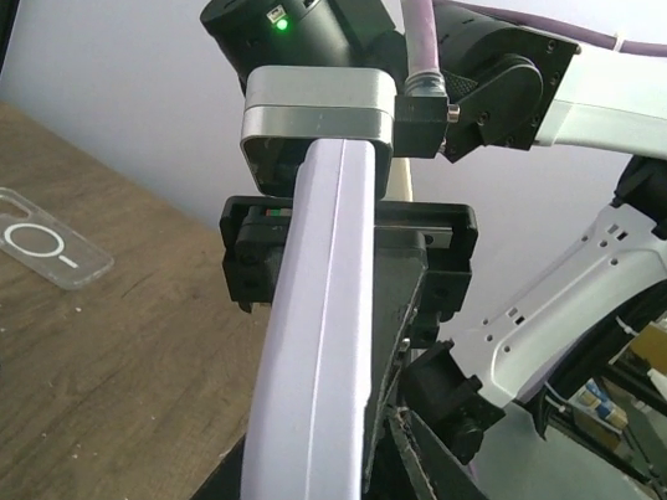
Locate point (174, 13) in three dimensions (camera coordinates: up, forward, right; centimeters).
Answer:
(33.7, 69.7, -22.6)

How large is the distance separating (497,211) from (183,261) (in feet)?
1.444

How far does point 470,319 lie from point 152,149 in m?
0.563

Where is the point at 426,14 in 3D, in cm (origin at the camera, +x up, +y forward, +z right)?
(7.5, 15.6, 3.0)

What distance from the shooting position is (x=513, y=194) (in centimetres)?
68.7

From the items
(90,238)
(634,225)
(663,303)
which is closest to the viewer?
(634,225)

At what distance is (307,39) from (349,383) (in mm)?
181

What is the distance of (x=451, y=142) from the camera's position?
9.61 inches

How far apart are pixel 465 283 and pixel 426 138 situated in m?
0.075

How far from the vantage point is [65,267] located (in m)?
0.500

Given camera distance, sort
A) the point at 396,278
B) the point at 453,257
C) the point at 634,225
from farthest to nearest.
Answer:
the point at 634,225
the point at 453,257
the point at 396,278

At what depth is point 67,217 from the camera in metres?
0.572

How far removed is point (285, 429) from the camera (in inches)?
2.54

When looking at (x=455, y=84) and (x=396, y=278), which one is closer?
(x=396, y=278)

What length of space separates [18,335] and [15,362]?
0.101ft

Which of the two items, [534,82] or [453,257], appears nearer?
[453,257]

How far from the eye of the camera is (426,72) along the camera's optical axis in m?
0.145

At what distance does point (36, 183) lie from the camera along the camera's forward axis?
59.6cm

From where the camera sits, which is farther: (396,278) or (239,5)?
(239,5)

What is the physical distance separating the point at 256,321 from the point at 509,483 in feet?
1.229

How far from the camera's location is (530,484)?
615 millimetres

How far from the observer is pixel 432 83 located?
144mm

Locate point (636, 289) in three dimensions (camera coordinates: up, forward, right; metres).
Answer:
(-0.032, 0.386, 0.244)
